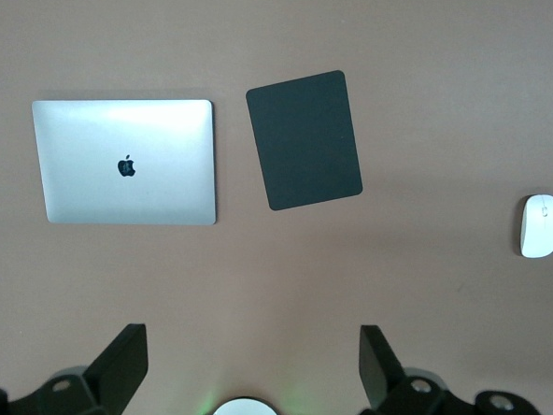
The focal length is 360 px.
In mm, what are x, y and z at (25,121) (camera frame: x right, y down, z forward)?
(-427, -147, 609)

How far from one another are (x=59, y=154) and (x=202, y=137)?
9.88 inches

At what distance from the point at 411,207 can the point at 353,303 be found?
20.3cm

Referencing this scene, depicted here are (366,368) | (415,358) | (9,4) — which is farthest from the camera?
(415,358)

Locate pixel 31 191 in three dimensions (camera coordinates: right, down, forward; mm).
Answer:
(-435, -29, 635)

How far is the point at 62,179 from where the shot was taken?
62.5 centimetres

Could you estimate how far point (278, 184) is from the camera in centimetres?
62.3

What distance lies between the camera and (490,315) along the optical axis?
670 mm

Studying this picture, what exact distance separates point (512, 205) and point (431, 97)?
9.40 inches

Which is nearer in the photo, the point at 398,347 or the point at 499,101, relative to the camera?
the point at 499,101

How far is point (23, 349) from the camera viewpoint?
70.5 cm

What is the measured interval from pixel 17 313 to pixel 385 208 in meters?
0.719

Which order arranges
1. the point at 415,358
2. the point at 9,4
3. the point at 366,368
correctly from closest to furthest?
the point at 366,368 → the point at 9,4 → the point at 415,358

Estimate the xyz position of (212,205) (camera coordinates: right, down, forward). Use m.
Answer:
(-0.111, -0.004, 0.627)

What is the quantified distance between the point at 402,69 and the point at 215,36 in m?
0.304

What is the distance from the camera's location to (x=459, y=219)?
63.3 cm

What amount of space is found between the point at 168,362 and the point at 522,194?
2.359 feet

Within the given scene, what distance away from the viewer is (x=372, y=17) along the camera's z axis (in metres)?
0.565

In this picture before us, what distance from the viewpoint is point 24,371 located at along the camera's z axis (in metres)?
0.715

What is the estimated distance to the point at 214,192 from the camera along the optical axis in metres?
0.622

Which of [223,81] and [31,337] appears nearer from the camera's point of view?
[223,81]

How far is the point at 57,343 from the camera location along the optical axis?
700 millimetres

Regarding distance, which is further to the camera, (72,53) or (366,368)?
(72,53)
